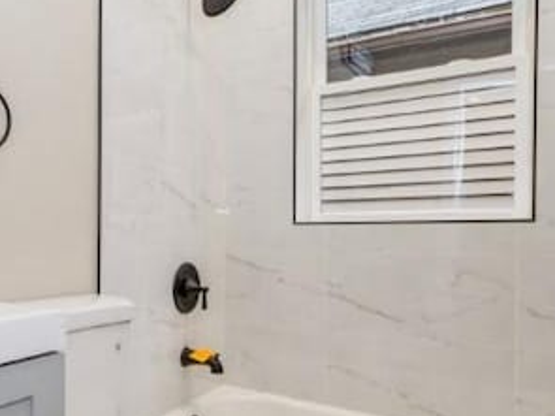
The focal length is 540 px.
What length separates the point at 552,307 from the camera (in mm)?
1852

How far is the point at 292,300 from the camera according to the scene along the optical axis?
2.13m

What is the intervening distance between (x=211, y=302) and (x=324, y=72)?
1.00 meters

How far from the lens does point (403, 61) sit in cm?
214

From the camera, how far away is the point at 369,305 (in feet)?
6.66

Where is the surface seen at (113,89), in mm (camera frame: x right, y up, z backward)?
(-513, 372, -1649)

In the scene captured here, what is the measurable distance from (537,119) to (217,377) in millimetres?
1416

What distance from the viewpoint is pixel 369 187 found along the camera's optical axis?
2.12 meters

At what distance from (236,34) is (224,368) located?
1358 mm

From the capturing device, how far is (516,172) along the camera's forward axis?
194 cm

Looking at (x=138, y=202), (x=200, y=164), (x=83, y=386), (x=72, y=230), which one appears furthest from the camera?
(x=200, y=164)

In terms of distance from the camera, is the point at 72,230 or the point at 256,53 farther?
the point at 256,53

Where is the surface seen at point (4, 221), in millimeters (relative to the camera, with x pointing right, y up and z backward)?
(-681, -30, -1249)

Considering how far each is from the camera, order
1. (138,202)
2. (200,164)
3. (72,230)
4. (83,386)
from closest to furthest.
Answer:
(83,386) < (72,230) < (138,202) < (200,164)

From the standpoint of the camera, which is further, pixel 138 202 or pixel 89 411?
pixel 138 202

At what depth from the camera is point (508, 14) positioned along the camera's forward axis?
2.02 m

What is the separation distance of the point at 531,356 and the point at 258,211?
1.00m

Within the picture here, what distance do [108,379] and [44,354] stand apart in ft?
1.83

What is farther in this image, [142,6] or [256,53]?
[256,53]

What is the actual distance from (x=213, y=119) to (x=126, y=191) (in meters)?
0.64

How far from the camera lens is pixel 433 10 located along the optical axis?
2121 millimetres

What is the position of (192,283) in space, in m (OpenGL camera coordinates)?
(-0.32, -0.28, -2.00)

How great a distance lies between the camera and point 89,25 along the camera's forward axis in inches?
61.5
